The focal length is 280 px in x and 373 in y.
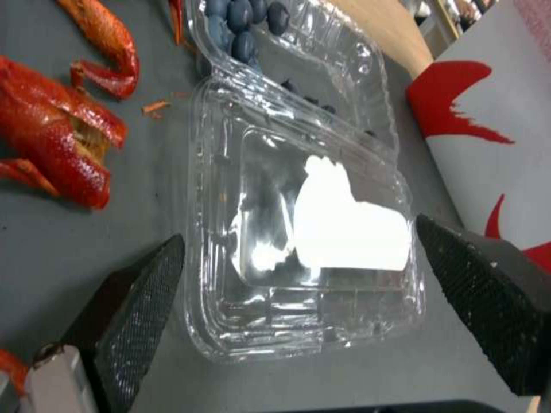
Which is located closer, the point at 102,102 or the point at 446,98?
the point at 102,102

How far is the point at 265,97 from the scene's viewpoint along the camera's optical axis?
0.580 feet

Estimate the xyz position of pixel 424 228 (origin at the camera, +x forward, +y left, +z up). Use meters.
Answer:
(0.112, -0.061, -0.006)

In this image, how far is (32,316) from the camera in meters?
0.093

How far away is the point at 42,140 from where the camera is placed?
0.097 meters

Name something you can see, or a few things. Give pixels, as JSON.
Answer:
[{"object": "lid", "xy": [304, 241]}, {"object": "white sticker label", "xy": [350, 229]}]

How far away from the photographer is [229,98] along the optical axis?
6.40 inches

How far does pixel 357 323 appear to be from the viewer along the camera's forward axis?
180mm

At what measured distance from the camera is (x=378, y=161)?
23.8 cm

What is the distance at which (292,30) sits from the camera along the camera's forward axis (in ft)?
0.831

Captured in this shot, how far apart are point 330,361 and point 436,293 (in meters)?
0.158

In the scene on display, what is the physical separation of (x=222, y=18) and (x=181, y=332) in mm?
155

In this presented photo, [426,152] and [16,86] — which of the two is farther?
[426,152]

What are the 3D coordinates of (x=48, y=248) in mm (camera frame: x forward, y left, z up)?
(102, 83, -11)

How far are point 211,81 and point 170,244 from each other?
8.2 cm

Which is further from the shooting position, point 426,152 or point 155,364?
point 426,152

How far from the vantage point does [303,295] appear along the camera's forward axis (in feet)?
0.524

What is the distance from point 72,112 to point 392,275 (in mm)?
208
